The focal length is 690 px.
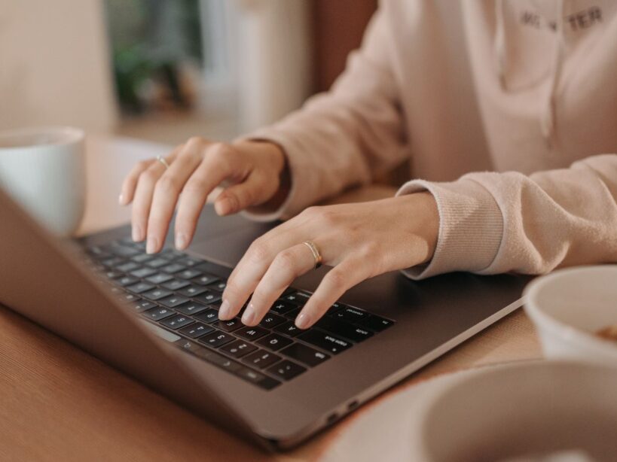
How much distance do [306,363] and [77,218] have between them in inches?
17.8

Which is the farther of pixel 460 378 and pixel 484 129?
pixel 484 129

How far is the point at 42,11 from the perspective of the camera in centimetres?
228

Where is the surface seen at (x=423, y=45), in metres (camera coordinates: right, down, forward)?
(0.18, -0.30, 1.10)

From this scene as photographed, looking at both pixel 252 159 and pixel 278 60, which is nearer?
pixel 252 159

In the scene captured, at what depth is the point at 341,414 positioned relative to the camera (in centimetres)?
40

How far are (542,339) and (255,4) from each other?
2704mm

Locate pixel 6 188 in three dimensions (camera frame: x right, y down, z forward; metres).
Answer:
(-0.14, -0.02, 0.32)

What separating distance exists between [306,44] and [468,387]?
3.02 meters

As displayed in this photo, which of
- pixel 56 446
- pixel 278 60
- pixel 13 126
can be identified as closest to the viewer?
pixel 56 446

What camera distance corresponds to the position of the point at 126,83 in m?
2.81

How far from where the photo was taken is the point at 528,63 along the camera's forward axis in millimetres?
995

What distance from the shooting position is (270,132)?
0.89 meters

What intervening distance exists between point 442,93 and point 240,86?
213cm

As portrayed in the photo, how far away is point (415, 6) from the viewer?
3.56ft

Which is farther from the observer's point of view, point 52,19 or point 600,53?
point 52,19

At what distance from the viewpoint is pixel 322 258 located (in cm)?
56

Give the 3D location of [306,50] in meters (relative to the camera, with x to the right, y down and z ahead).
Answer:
(-0.01, -0.84, 3.17)

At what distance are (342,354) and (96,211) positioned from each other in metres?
0.56

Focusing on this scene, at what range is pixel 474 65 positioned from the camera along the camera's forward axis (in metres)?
1.08

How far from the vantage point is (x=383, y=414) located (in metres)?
0.40

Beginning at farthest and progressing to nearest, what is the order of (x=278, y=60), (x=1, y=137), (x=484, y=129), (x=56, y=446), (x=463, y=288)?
(x=278, y=60) > (x=484, y=129) > (x=1, y=137) > (x=463, y=288) > (x=56, y=446)

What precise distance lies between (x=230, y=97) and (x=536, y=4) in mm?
2425
